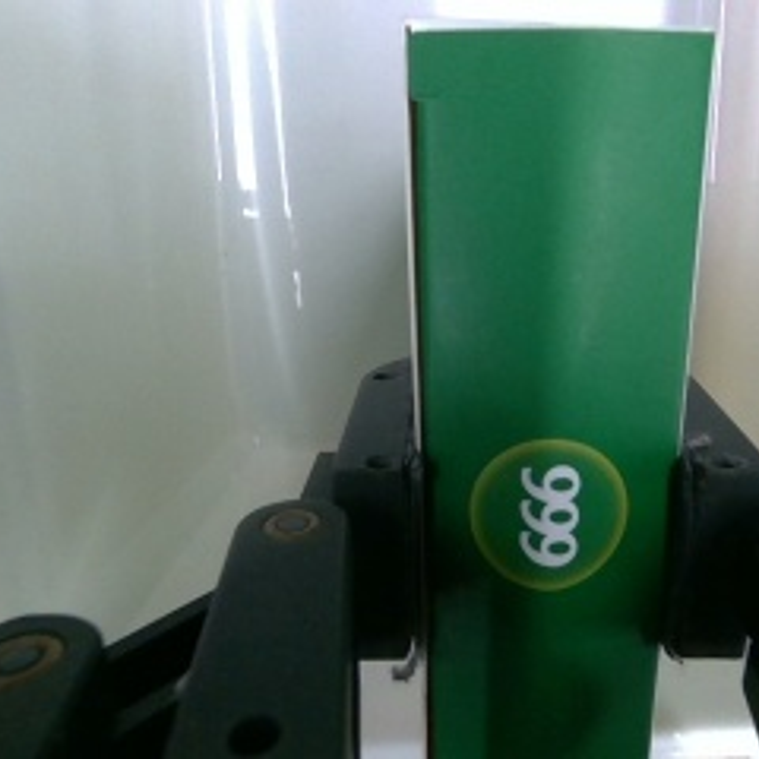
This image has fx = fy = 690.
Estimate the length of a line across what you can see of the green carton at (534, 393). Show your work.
Real size: about 2.9 cm
Edges: (419, 393), (681, 393)
Apparent size = 681 - 419 = 262 px
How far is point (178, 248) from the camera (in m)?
0.207
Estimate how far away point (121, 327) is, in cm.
19.6
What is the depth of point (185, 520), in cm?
22.7
